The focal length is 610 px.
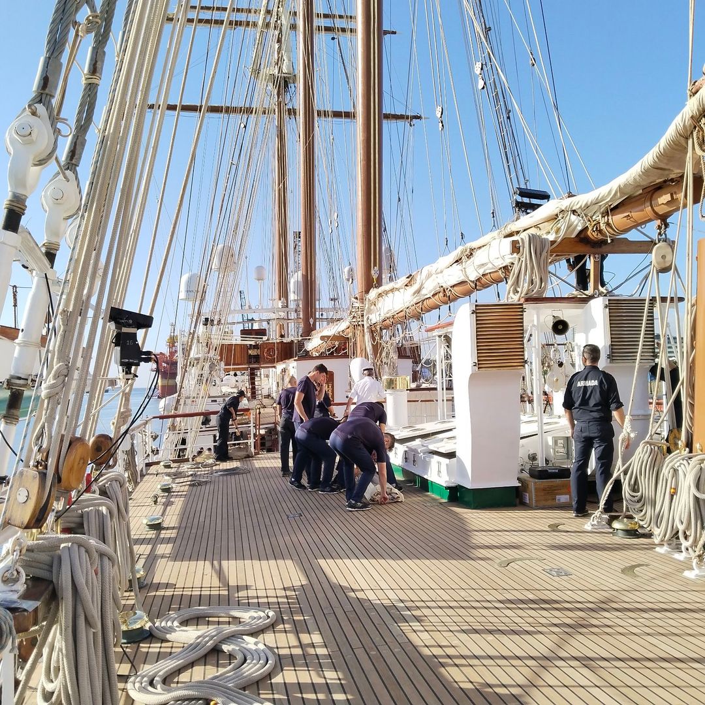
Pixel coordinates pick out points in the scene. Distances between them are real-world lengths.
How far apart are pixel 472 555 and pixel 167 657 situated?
2.21 meters

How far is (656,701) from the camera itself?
2.23 meters

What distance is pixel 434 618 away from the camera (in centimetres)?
312

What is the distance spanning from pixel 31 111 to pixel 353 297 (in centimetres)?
861

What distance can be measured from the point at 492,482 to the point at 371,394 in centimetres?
152

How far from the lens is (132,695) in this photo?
7.78ft

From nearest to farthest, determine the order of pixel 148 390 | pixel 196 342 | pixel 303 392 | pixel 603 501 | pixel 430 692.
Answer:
pixel 430 692, pixel 148 390, pixel 603 501, pixel 303 392, pixel 196 342

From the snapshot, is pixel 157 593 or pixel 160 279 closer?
pixel 157 593

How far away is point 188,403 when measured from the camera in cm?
1277

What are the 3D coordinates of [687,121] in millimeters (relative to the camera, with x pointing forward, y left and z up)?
(3592, -1990, 1370)

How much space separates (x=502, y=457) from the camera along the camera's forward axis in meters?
5.64

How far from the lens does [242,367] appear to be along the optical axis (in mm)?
19812

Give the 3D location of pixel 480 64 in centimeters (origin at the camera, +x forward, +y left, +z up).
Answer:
(1241, -262, 590)

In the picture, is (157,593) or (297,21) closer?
(157,593)

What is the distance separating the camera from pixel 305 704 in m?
2.34

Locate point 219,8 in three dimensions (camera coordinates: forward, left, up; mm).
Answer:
(19328, 4264, 10979)

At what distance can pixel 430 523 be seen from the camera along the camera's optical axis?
5160mm

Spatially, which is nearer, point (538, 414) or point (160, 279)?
point (160, 279)

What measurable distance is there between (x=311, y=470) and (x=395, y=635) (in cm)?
418

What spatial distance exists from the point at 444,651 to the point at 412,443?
475cm

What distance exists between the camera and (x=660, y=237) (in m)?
4.74

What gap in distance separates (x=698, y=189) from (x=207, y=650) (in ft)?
13.3

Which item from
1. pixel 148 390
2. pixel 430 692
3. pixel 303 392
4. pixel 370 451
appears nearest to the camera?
pixel 430 692
